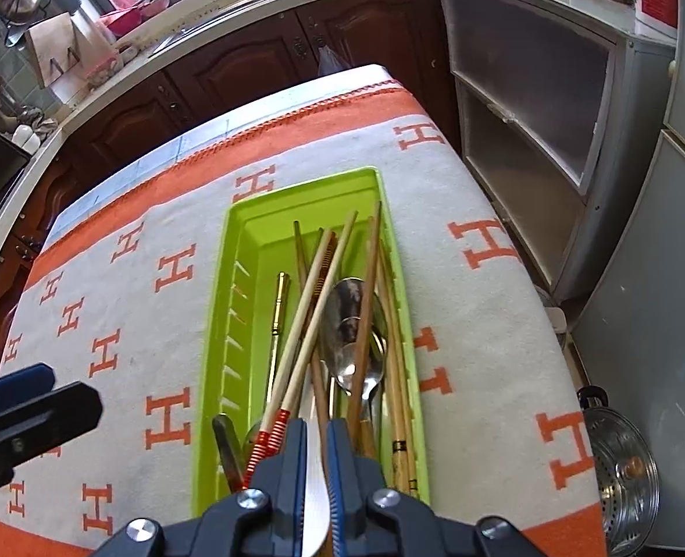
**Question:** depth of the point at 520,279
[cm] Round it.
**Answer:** 22

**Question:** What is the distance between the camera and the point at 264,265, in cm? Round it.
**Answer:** 28

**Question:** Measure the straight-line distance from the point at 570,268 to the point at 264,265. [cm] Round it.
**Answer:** 67

